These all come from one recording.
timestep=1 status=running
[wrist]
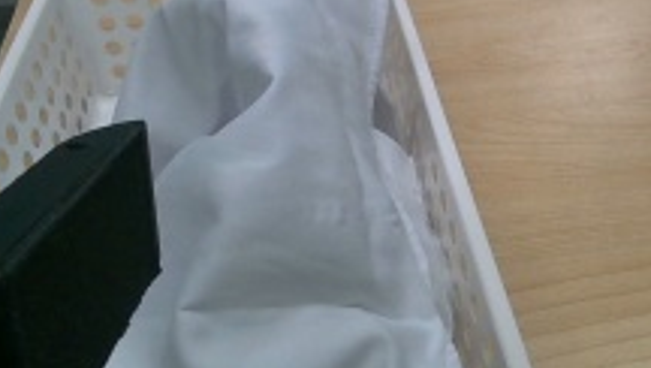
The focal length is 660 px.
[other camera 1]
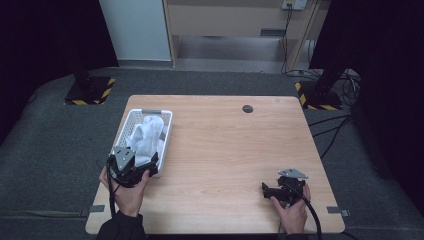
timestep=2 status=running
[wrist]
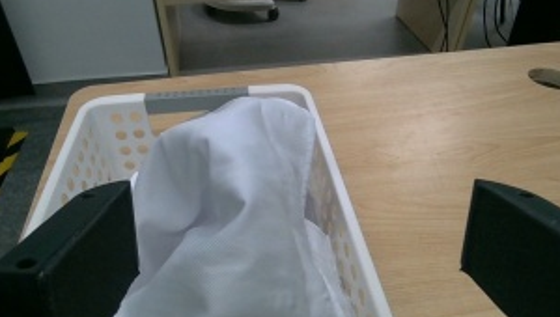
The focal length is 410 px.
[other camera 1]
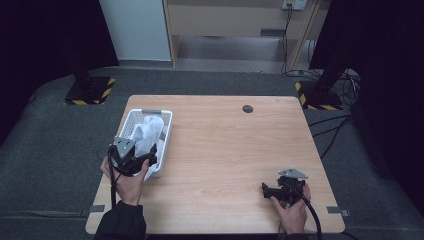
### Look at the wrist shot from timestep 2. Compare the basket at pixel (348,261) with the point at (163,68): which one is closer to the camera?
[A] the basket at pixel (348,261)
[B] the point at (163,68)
[A]

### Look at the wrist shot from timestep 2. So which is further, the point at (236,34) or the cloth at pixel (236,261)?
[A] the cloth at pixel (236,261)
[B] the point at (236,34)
[B]

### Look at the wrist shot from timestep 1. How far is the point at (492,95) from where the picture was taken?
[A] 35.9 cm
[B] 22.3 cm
[A]

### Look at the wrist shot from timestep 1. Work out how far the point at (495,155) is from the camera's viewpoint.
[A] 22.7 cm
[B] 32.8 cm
[B]

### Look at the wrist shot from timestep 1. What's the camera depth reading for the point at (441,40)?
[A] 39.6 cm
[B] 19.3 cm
[A]

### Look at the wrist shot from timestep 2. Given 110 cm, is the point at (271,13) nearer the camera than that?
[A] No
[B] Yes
[A]

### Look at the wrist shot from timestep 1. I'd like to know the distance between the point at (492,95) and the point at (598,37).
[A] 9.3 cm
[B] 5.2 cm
[A]

